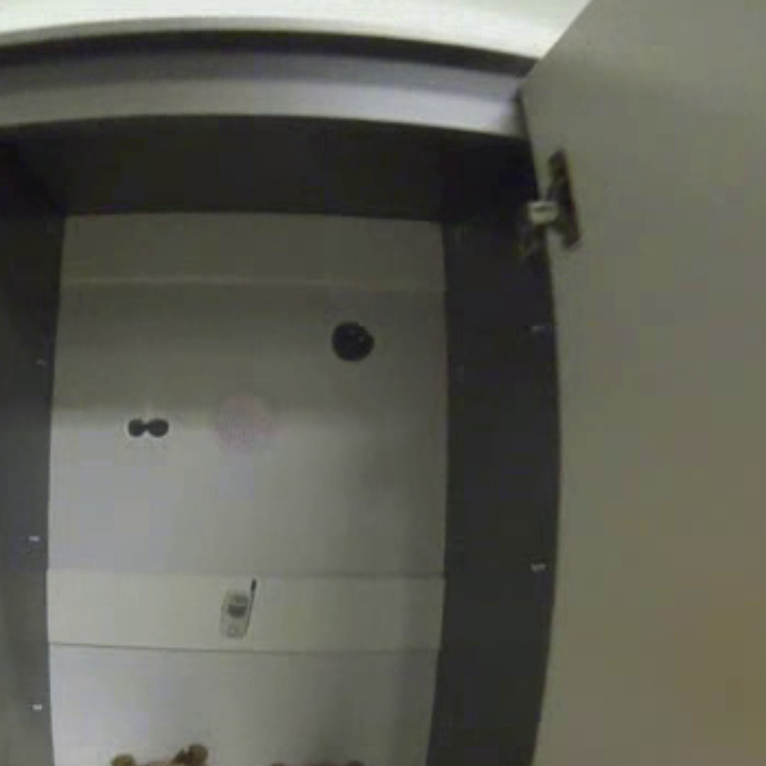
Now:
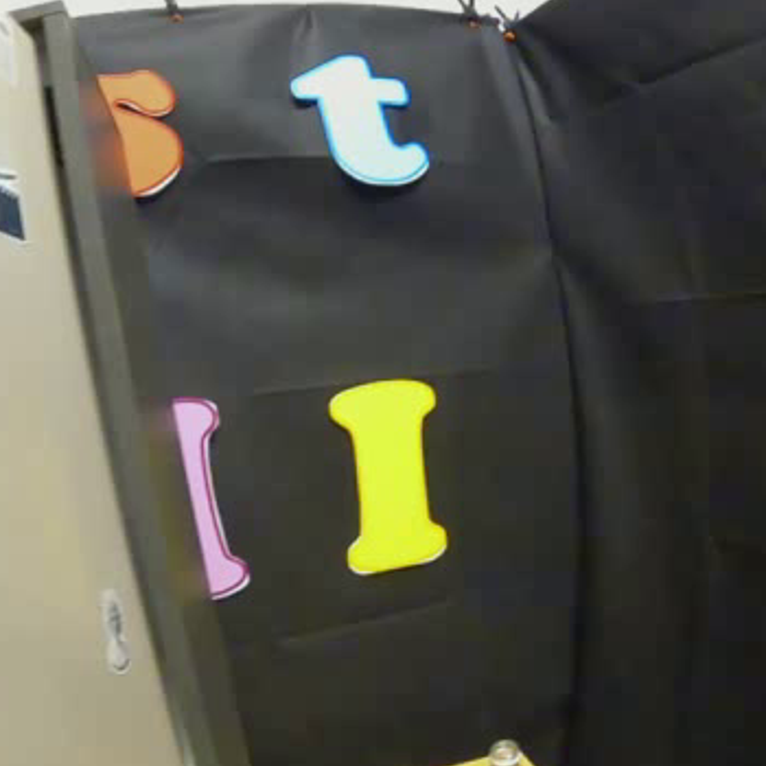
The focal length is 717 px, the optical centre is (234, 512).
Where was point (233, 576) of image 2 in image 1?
hidden
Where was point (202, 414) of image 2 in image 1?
hidden
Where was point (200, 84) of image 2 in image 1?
hidden
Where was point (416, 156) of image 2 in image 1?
hidden
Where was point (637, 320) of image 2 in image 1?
out of view
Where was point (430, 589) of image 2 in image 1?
hidden
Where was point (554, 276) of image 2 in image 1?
hidden
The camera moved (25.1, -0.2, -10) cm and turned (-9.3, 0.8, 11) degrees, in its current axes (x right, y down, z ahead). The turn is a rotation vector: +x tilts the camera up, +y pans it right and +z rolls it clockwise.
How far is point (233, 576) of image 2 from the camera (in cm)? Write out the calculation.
Match in image 1: hidden, so can't triangulate
Depth ≈ 103.1 cm
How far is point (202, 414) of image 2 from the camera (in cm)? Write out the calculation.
Match in image 1: hidden, so can't triangulate
Depth ≈ 98.4 cm
